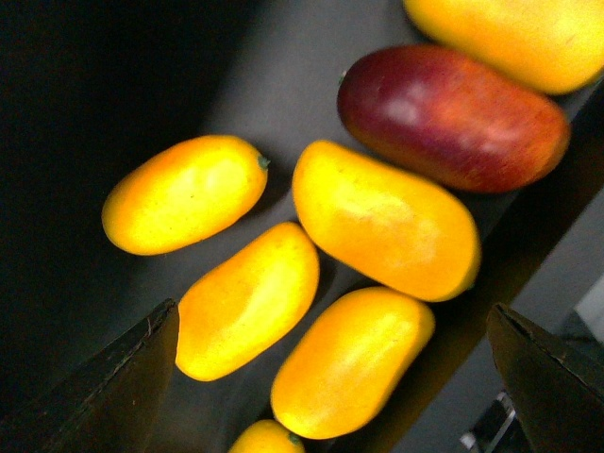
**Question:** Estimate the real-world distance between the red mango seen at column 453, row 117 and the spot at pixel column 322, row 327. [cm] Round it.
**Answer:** ~14 centimetres

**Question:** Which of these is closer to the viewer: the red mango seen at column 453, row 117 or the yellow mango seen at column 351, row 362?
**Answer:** the red mango

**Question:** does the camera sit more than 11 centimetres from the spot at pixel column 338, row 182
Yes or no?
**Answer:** yes

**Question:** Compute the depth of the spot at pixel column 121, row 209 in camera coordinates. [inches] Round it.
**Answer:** ~8 inches

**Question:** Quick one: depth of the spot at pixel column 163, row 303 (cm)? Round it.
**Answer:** ~10 centimetres

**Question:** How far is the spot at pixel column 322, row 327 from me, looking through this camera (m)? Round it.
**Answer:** ~0.23 metres

